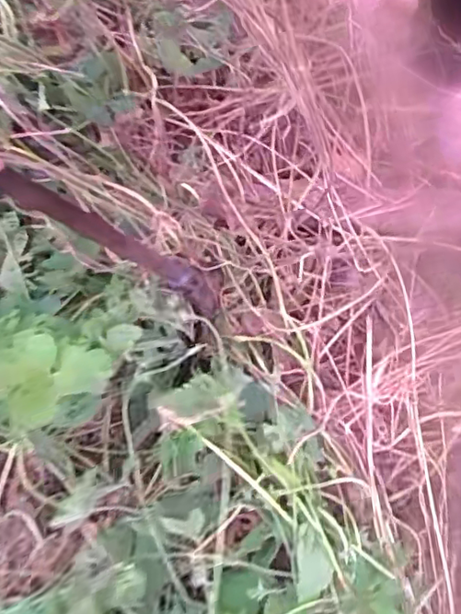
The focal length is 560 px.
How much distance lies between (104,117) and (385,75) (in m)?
0.506

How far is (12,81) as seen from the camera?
2.265ft

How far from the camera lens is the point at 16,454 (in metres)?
0.818

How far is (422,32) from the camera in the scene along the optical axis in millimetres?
884

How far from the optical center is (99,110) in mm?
718

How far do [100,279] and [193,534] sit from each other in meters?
0.385

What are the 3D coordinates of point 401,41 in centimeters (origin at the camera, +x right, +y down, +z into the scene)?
(30.7, -48.7, 89.7)

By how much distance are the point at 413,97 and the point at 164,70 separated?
43.8cm

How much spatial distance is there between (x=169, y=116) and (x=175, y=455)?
1.429 ft

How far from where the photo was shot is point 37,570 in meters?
0.701

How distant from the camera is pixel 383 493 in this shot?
1.060m

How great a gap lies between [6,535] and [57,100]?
1.694 ft

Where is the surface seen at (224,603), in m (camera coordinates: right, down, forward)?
(0.017, 0.427, 1.059)

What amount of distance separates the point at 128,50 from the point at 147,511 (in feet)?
1.810

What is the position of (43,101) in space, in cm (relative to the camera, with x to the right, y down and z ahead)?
(-21.6, -25.6, 68.9)

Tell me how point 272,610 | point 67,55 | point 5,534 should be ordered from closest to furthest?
1. point 67,55
2. point 5,534
3. point 272,610

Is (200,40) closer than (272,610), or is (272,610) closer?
(200,40)

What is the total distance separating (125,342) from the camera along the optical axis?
737 mm

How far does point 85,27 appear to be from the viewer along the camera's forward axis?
689 millimetres

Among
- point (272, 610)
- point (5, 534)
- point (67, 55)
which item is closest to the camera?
point (67, 55)

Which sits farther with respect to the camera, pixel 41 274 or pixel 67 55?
pixel 41 274

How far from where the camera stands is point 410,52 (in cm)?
89.7
